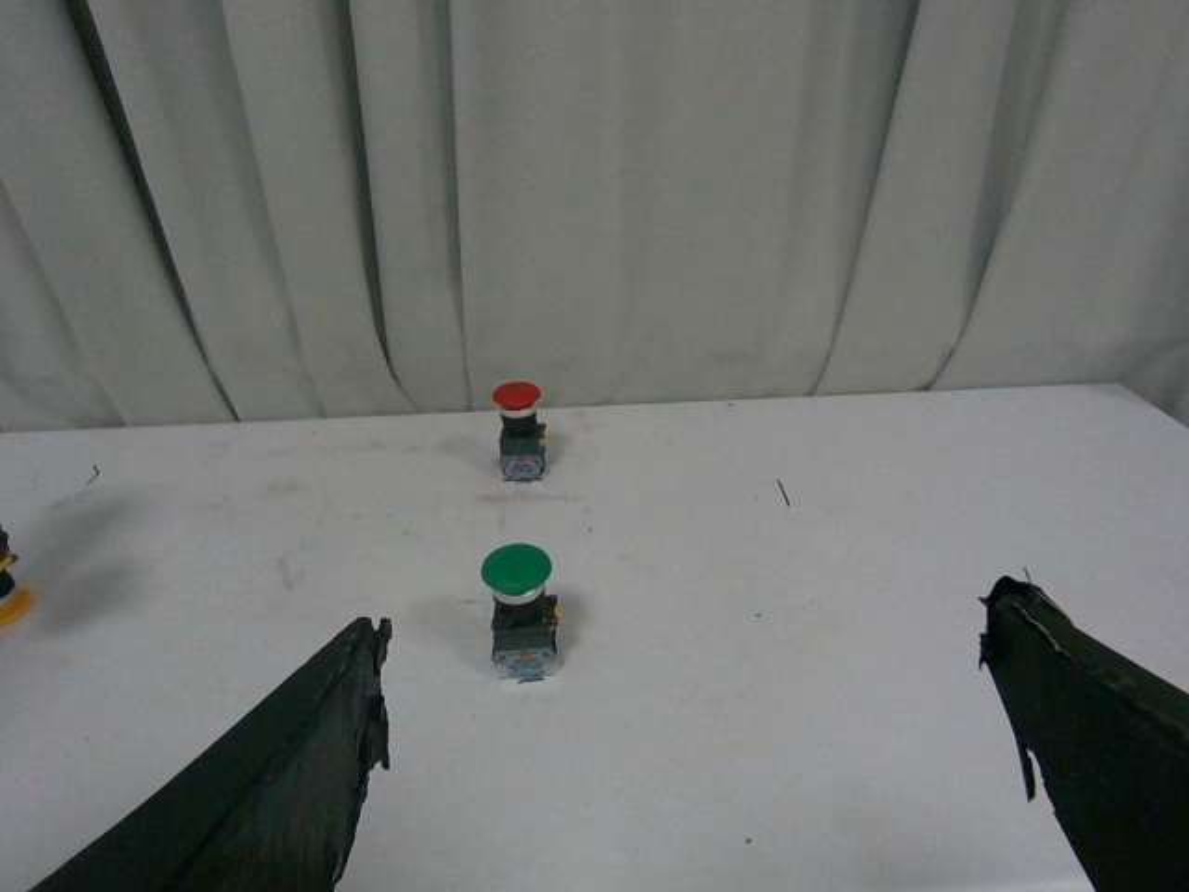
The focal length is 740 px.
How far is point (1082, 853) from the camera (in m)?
0.085
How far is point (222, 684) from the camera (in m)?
0.436
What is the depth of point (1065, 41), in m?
0.537
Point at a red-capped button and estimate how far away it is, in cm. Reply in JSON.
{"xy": [517, 394], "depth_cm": 58.5}
